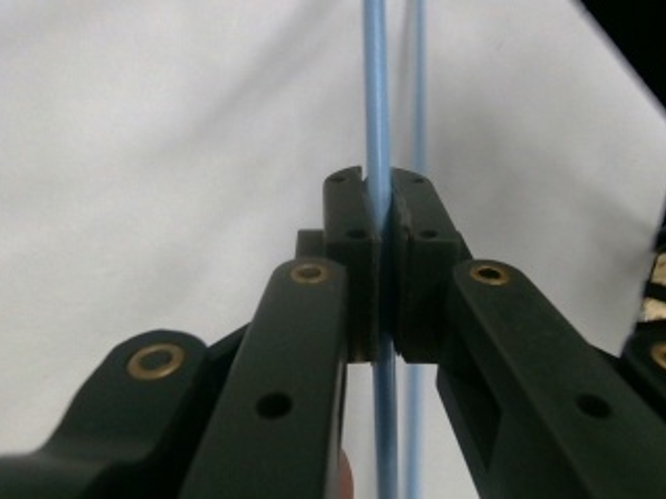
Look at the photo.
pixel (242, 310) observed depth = 13.9 centimetres
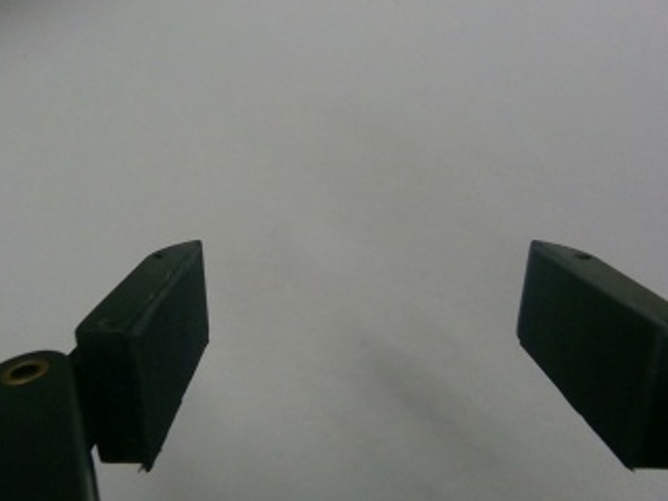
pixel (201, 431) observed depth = 14.7 centimetres
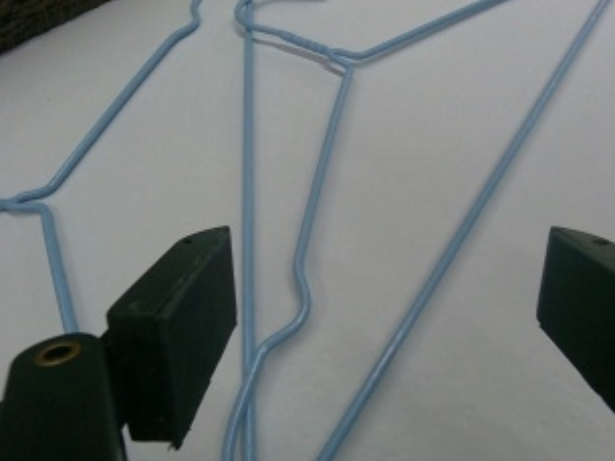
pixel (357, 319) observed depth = 17.2 centimetres
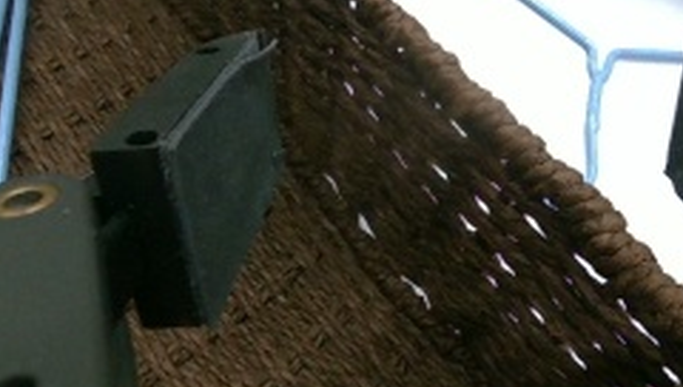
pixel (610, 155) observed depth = 27.2 centimetres
